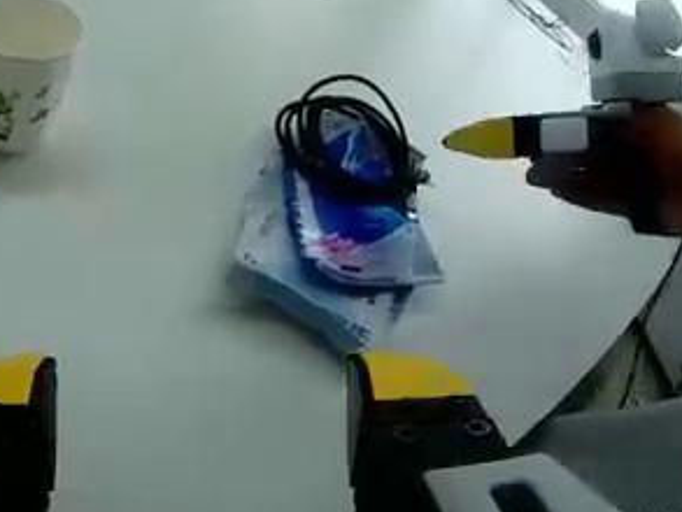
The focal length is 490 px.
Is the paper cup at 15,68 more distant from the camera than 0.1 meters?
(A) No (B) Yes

B

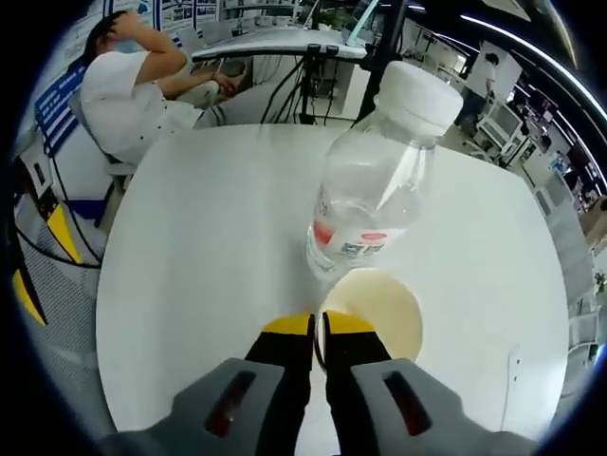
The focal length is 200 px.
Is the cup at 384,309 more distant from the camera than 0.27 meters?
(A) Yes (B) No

B

